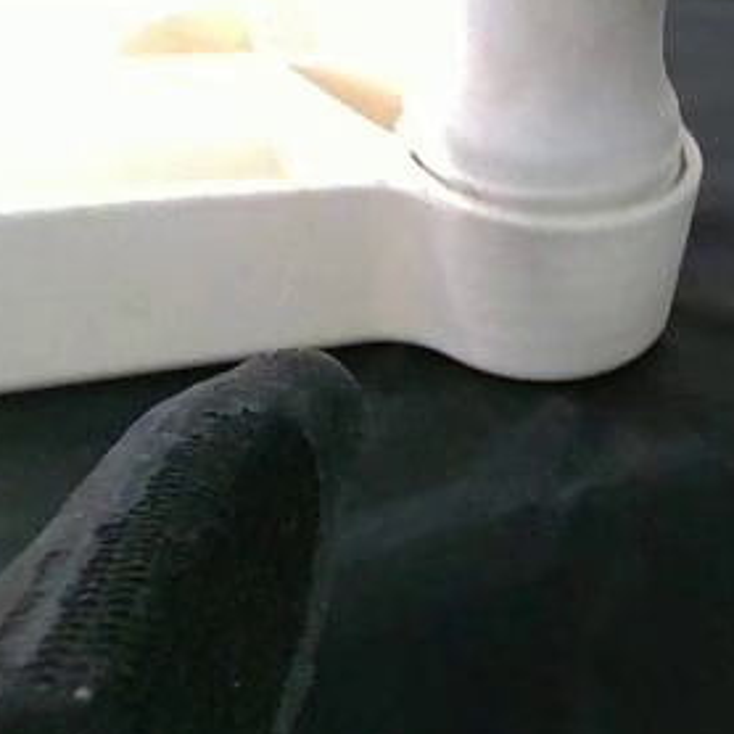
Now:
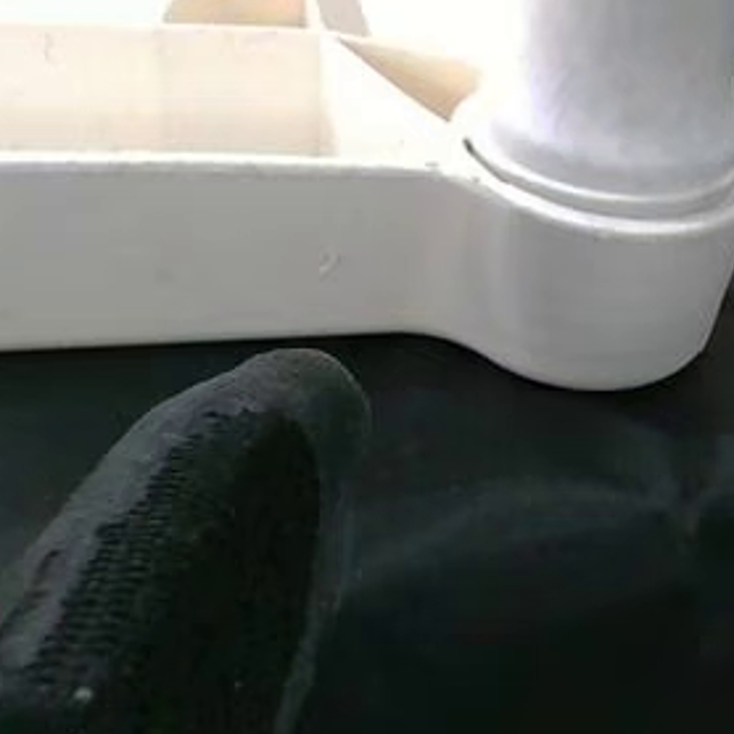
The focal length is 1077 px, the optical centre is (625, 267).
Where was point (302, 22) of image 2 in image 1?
[248, 47]
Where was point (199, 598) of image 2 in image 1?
on the gripper
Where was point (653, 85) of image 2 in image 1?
[582, 84]
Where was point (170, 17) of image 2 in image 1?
[124, 58]
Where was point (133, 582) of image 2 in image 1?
on the gripper
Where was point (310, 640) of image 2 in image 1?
on the gripper
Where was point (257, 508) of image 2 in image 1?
on the gripper
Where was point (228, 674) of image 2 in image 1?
on the gripper
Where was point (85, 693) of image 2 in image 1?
on the gripper
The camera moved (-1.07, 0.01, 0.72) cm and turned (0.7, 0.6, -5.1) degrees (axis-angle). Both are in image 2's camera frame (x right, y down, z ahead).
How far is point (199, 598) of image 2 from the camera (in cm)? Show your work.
Match in image 1: it moves with the camera, so can't triangulate
Depth: about 6.7 cm
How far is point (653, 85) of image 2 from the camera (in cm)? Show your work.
Match in image 1: (582, 84)
Lens distortion: small
Without the rotation = (582, 84) rotated by (-0.7, -0.6, 5.1) degrees = (587, 94)
Disparity in x = 587 - 653 = -66 px
Pixels from centre = 587 - 625 = -38 px
Depth = (focal length * move right - pixels from centre * move ahead) / disparity = (1077 * (-1.07) - (-38) * 0.72) / (-66) = (-1152.39 - (-27.36)) / (-66) = -1125.03 / (-66) = 17.0 cm
